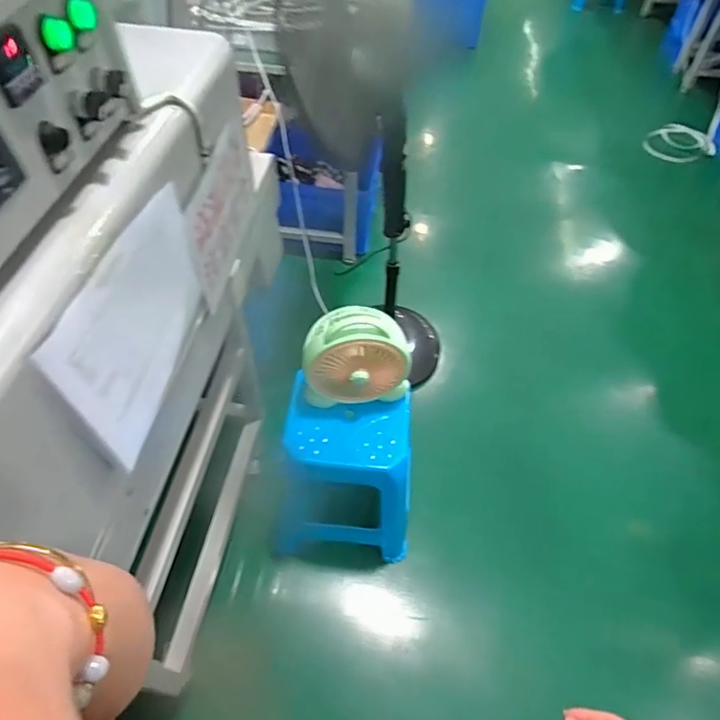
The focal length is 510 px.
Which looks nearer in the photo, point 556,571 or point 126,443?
point 126,443

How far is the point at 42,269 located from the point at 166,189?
0.203 metres

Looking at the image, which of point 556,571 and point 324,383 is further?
point 556,571

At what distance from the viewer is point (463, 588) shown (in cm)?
195.6

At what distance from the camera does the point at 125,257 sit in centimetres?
57.6

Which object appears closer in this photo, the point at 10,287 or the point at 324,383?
the point at 10,287

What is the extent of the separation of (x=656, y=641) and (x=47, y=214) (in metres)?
2.066

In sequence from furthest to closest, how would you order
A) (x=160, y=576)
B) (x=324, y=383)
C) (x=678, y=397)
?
(x=678, y=397) > (x=324, y=383) > (x=160, y=576)

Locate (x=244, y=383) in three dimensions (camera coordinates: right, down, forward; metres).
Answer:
(-0.334, 0.067, 1.475)

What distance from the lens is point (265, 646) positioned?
1720 mm

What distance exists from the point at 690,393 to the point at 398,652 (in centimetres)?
142.4

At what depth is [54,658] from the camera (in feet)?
0.391

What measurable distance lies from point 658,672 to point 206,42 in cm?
216.0

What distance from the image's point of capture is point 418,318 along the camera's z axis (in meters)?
2.174

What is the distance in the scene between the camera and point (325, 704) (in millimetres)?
1722

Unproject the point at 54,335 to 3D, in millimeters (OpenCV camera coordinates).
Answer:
(-284, -23, 476)

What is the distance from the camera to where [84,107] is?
525mm

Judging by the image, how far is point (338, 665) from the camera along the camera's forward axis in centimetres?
176.1

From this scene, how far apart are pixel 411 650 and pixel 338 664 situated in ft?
0.874

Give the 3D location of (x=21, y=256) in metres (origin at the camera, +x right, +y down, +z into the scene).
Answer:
(-0.320, -0.098, 0.484)

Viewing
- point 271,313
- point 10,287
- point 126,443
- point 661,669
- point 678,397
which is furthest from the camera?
point 678,397

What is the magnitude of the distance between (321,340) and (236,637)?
1.213m

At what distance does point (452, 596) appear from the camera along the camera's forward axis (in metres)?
1.932
